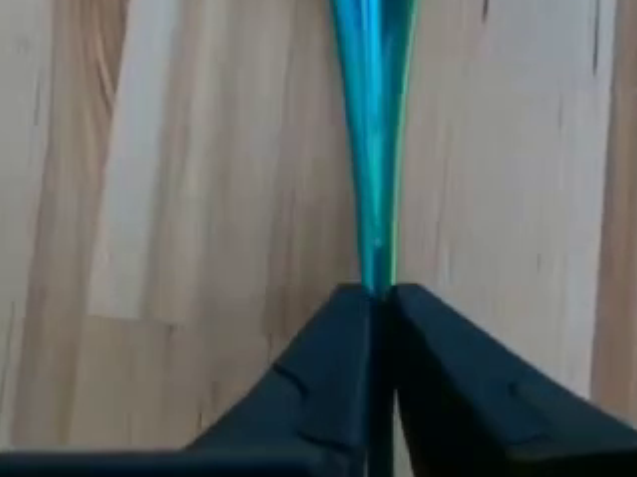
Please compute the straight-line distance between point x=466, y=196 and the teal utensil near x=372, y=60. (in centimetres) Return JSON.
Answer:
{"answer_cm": 2.4}
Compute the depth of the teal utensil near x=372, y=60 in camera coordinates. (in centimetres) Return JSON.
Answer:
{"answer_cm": 9.1}
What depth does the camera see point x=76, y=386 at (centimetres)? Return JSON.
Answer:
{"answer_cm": 9.6}
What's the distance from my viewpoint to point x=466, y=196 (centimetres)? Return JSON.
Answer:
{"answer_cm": 9.5}
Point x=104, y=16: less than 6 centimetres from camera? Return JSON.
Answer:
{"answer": false}
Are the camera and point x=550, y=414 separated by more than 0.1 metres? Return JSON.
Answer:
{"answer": false}
